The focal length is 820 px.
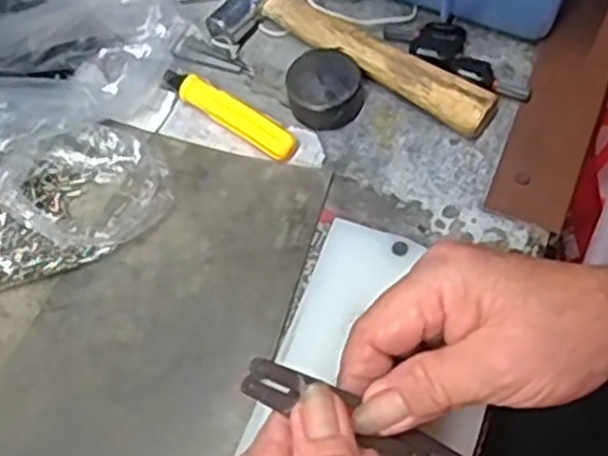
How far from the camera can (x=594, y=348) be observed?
0.886 feet

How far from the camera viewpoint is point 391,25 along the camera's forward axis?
1.457ft

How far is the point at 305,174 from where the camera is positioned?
1.348 ft

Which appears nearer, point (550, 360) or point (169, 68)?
point (550, 360)

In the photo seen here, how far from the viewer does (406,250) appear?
0.382m

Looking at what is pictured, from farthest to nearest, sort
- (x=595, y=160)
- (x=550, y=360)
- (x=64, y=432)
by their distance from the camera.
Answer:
(x=595, y=160)
(x=64, y=432)
(x=550, y=360)

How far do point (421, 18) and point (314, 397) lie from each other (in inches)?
10.27

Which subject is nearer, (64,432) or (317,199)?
(64,432)

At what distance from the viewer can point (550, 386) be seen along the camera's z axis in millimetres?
268

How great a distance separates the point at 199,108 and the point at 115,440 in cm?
17.5

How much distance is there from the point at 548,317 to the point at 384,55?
0.198m

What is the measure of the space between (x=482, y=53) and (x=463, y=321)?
21.2 centimetres

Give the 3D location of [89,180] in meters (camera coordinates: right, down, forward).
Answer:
(-0.108, -0.024, 0.417)

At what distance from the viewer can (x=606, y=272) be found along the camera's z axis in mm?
283

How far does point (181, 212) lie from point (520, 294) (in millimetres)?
194

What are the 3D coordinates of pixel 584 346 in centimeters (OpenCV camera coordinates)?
(9.4, 4.0, 26.9)

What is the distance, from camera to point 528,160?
40.6 cm

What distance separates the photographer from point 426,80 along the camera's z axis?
0.411m

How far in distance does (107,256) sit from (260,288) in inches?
3.09

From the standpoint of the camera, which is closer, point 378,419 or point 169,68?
point 378,419

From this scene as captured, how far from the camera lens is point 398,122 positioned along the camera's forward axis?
422mm

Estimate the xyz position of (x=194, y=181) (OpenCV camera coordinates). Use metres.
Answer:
(-0.055, -0.024, 0.415)

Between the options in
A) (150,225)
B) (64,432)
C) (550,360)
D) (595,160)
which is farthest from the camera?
(595,160)
